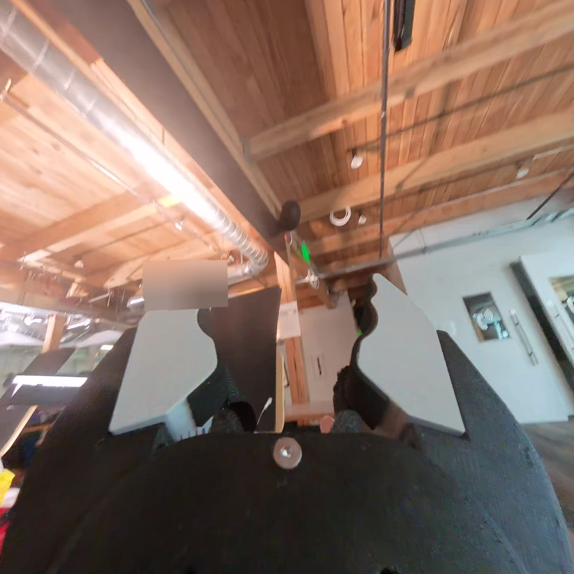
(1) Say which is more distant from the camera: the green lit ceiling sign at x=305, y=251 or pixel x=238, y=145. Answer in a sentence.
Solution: Seen from the camera, of the green lit ceiling sign at x=305, y=251 and pixel x=238, y=145 the further one is the green lit ceiling sign at x=305, y=251.
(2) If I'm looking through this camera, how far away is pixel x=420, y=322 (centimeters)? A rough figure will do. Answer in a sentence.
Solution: The distance between the lens and pixel x=420, y=322 is 9 centimeters.
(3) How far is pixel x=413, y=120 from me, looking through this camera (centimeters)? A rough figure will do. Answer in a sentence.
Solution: The range from the camera to pixel x=413, y=120 is 265 centimeters.
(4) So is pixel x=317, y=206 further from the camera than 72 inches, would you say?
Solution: yes
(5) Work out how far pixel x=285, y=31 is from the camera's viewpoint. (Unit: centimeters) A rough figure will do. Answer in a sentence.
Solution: Seen from the camera, pixel x=285, y=31 lies at a depth of 184 centimeters.
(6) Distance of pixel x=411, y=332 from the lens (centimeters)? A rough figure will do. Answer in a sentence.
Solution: Pixel x=411, y=332 lies at roughly 9 centimeters from the camera.
